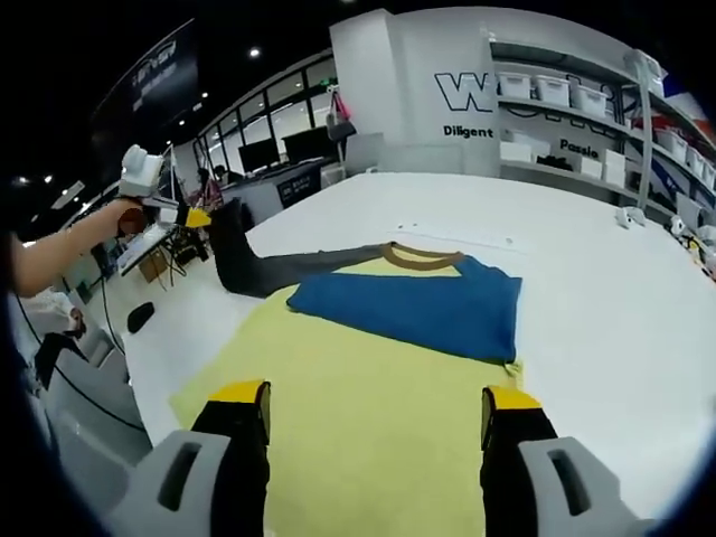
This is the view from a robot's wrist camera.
Which is at less depth: point (x=414, y=439) or point (x=392, y=91)?
=> point (x=414, y=439)
Which is at less depth: point (x=303, y=111) or point (x=520, y=169)?
=> point (x=520, y=169)
Which is at less depth: point (x=411, y=170) or point (x=465, y=399)?
=> point (x=465, y=399)
Need depth of point (x=415, y=439) from the camera. [mm] Leave out the unit.
=> 164
What is the distance between point (x=411, y=170) and point (x=414, y=439), measured point to point? [mm] Leave out the unit.
=> 1139
